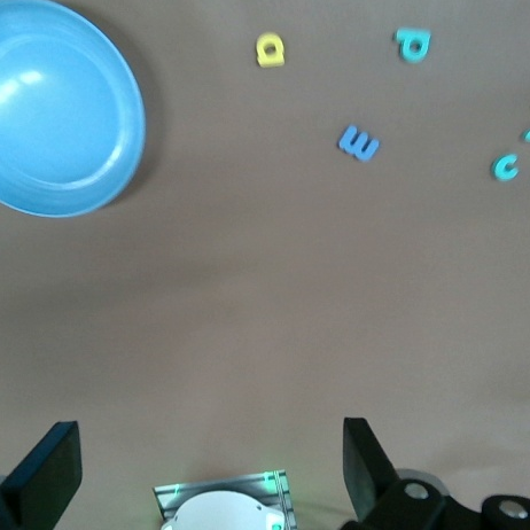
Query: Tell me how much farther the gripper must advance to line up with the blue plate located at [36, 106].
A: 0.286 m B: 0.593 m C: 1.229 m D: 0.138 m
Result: A
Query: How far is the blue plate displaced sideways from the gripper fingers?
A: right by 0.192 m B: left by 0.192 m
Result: B
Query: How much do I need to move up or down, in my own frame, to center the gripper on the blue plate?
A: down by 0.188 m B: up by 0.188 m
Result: B
